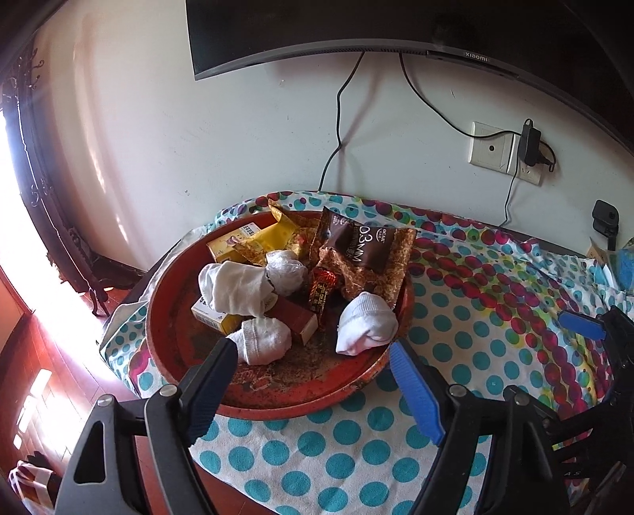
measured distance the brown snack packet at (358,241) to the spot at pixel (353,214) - 18.1 cm.
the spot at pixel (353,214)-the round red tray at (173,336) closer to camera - The round red tray at (173,336).
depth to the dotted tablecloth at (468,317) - 25.5 cm.
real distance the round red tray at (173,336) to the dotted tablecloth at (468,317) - 37.1 cm.
